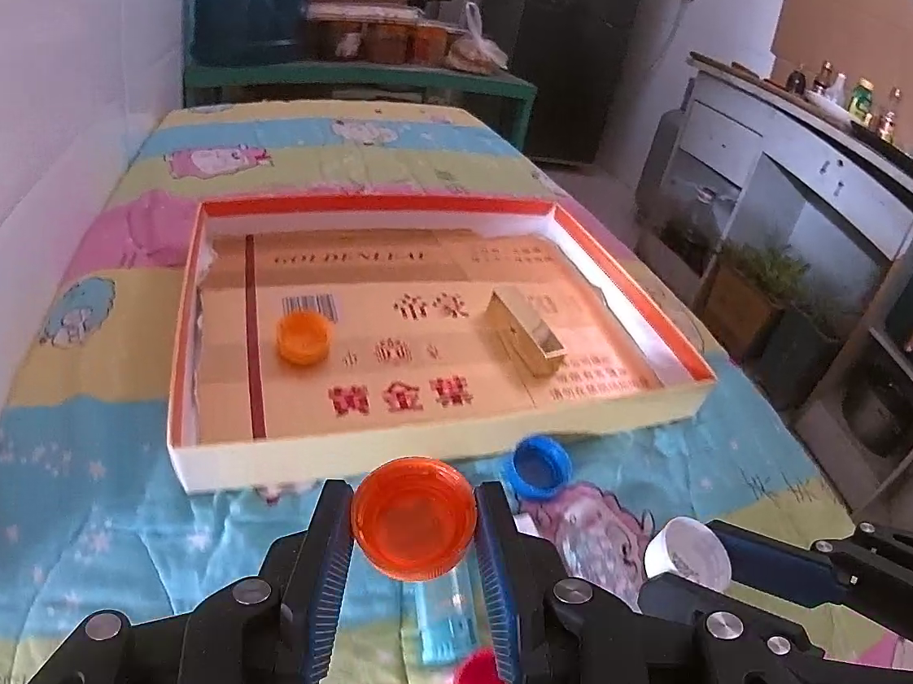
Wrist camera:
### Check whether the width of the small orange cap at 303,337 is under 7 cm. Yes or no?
yes

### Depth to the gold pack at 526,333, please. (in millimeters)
291

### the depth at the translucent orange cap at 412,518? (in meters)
0.122

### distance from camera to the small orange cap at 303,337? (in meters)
0.271

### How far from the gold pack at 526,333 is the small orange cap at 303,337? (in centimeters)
12.9

